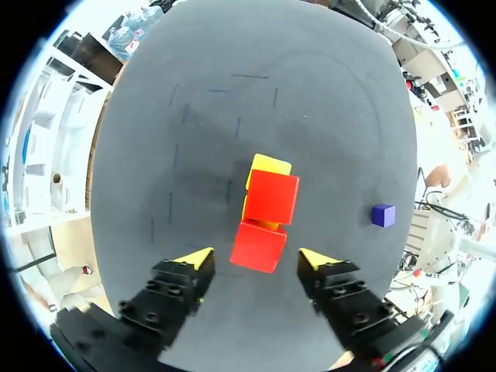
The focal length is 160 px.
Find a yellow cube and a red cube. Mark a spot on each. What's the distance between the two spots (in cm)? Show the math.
Yellow cube: pixel (266, 163), depth ≈ 13.0 cm
Red cube: pixel (271, 198), depth ≈ 9.8 cm
Difference across the image ≈ 2.6 cm
Depth difference = 13.0 − 9.8 = 3.2 cm
Distance = √(difference across the image² + depth difference²) = √(2.6² + 3.2²) = 4.1 cm
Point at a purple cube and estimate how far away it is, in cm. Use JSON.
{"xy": [383, 212], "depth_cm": 19.4}
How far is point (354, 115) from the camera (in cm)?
21.6
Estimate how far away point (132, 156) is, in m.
0.21
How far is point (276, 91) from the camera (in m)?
0.21
